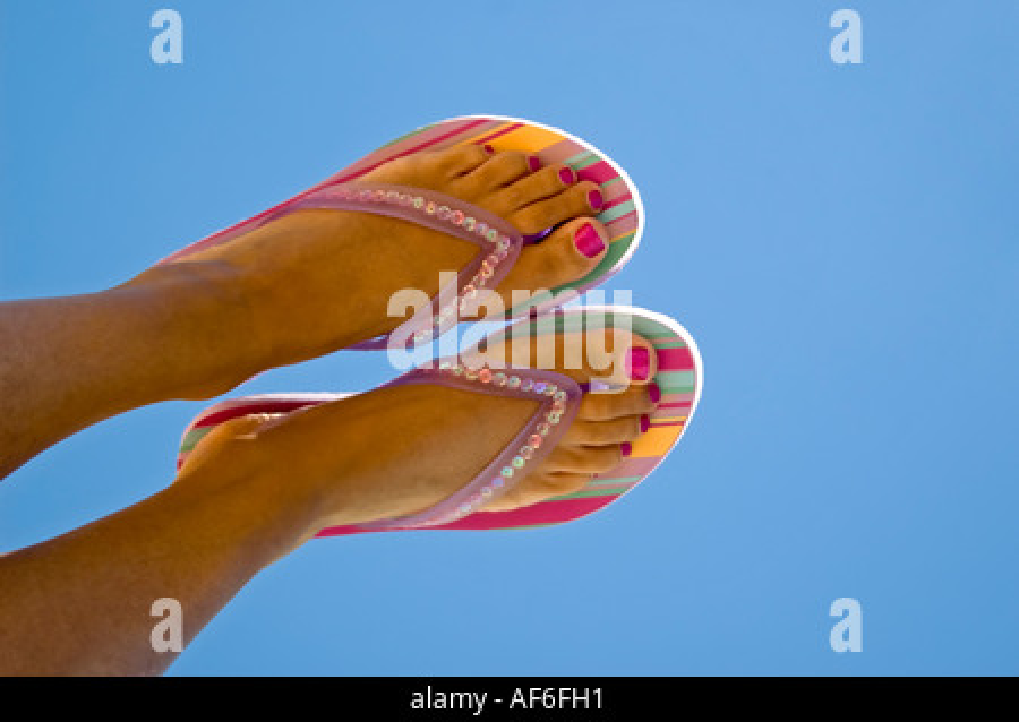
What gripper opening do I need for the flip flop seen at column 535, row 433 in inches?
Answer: 3.6 in
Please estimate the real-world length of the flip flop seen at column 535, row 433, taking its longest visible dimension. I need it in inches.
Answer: 9.6 in
